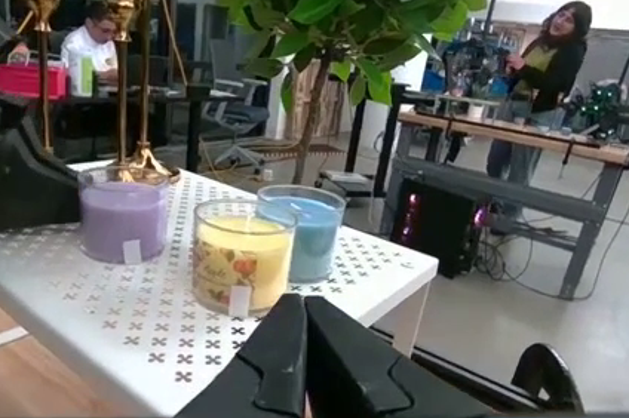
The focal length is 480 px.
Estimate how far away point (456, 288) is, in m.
2.667
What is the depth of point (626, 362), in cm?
212.7
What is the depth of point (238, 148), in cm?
443.3
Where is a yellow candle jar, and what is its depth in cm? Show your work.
Position in the image: (244, 242)
Edge pixels: (193, 255), (289, 260)
Size in pixels = √((289 − 193)² + (260 − 255)²) = 96 px
True size ≈ 4.6 cm
Depth = focal length × true size ÷ size in pixels = 480 × 4.6 ÷ 96 = 23.0 cm
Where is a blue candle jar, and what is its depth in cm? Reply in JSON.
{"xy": [312, 202], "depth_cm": 28.0}
